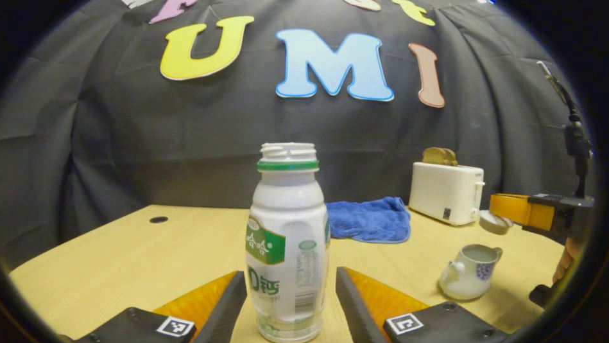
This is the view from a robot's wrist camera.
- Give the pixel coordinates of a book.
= No book in this image
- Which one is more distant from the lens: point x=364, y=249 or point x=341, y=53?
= point x=341, y=53
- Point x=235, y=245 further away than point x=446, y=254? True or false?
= True
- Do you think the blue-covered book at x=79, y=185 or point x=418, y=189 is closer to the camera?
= Not in frame
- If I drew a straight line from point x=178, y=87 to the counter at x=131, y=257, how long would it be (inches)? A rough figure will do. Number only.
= 23
